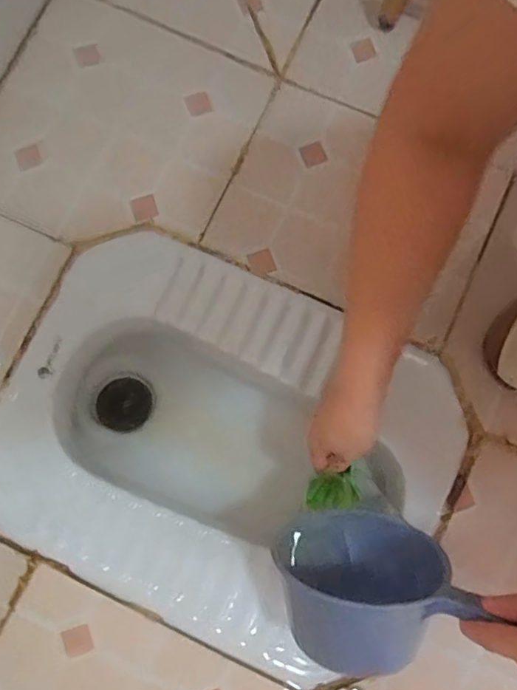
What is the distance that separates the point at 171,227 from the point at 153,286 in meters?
0.07

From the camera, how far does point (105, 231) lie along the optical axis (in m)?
0.63

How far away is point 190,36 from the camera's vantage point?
698 millimetres

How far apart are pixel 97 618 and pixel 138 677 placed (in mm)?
70

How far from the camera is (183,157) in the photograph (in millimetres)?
659

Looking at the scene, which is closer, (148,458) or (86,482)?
(86,482)

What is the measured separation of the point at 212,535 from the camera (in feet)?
1.80

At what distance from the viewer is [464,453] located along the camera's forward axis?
22.68 inches

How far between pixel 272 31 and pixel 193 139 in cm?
17.5

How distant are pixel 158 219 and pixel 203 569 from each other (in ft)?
1.30

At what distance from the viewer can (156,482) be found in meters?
0.65

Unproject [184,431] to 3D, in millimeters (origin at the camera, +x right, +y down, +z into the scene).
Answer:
(-100, 118, 704)

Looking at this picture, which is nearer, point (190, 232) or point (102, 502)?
point (102, 502)

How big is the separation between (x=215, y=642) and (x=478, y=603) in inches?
10.44

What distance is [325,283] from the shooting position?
0.62m

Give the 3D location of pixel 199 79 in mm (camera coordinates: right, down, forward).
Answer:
(-73, -322, 688)

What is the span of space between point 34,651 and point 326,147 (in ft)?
2.09

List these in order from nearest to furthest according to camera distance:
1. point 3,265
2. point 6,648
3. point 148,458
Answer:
1. point 6,648
2. point 3,265
3. point 148,458

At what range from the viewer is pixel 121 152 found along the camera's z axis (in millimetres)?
658

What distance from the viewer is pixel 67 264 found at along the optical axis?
61.5 cm

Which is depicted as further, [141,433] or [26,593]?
[141,433]

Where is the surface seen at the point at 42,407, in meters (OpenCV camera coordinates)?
(-0.240, 0.070, 0.578)

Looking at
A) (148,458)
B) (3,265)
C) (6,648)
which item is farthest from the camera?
(148,458)
